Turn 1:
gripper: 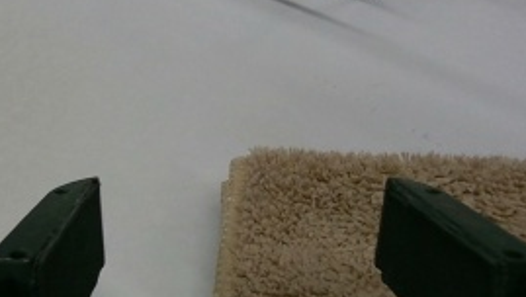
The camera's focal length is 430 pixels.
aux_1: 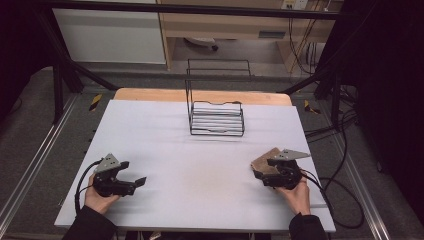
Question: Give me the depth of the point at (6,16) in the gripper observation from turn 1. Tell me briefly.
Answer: 0.224 meters, roughly.

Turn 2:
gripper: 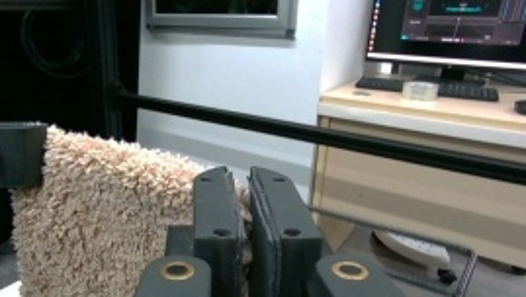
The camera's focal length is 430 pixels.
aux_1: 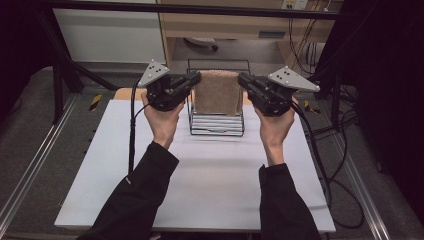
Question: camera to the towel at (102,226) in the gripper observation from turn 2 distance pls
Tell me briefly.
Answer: The camera is 0.158 meters from the towel at (102,226) in the gripper observation from turn 2.

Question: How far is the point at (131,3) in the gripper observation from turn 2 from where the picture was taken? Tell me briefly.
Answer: I'd estimate 1.363 meters.

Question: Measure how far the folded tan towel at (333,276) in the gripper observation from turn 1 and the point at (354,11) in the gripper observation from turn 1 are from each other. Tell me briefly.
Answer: 0.144 meters

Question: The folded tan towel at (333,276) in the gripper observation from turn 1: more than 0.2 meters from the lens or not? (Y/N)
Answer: N

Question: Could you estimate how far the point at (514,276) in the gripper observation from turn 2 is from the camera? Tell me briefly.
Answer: Maybe 1.805 meters.

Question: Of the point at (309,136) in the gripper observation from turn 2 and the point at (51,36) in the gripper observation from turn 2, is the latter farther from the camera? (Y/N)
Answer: Y

